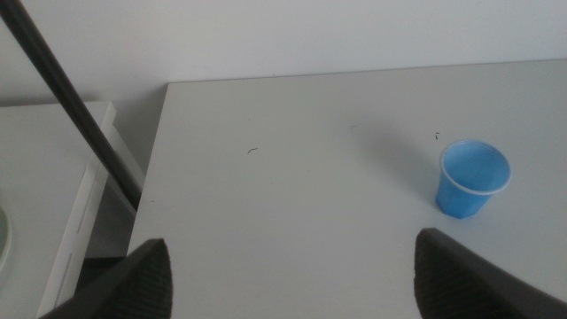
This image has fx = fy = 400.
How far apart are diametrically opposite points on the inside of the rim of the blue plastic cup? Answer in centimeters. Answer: roughly 6 centimeters
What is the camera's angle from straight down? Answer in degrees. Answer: roughly 38 deg
